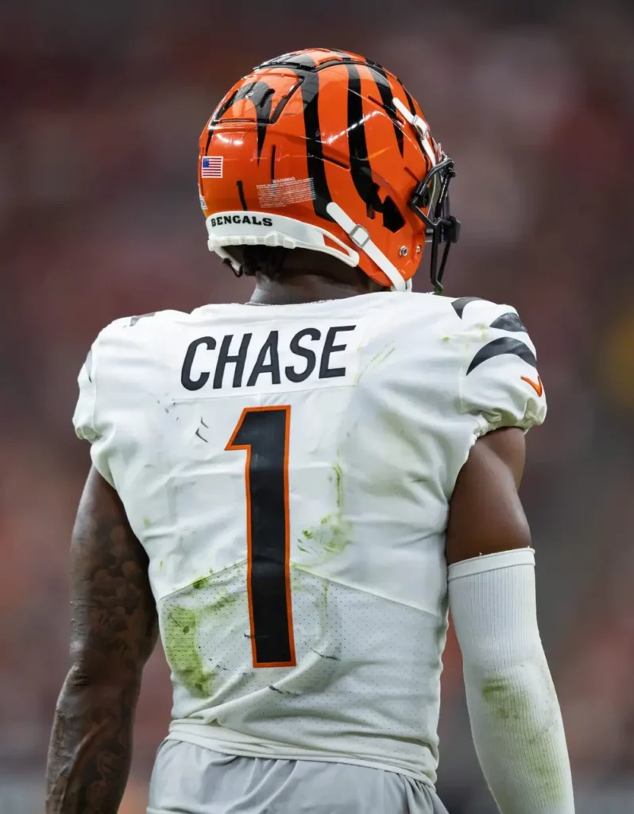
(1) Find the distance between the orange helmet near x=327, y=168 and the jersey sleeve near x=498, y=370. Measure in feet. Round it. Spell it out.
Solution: one foot
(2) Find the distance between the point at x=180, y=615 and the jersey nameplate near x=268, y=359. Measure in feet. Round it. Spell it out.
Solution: one foot
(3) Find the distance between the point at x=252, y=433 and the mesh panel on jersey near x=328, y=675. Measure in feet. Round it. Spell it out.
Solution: one foot
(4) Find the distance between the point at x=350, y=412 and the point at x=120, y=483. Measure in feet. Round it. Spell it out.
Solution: one foot
